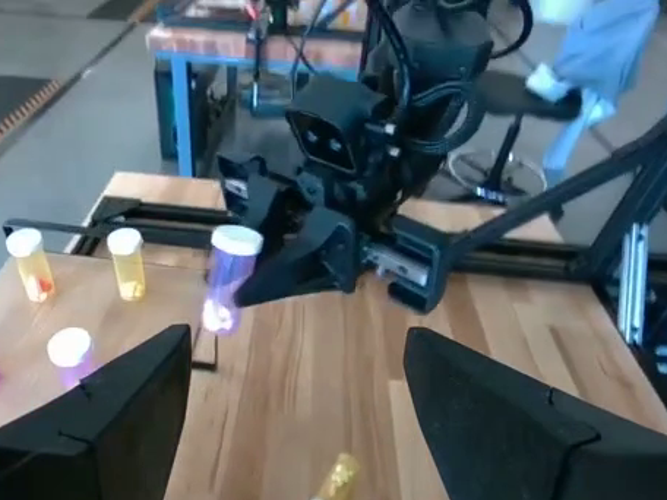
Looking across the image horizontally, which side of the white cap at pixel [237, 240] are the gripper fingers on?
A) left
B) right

B) right

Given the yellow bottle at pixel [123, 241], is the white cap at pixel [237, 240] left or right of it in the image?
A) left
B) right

B) right

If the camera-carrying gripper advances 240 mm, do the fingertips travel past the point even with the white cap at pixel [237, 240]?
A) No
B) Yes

B) Yes

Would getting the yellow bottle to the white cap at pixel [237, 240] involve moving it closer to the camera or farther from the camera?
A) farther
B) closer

B) closer

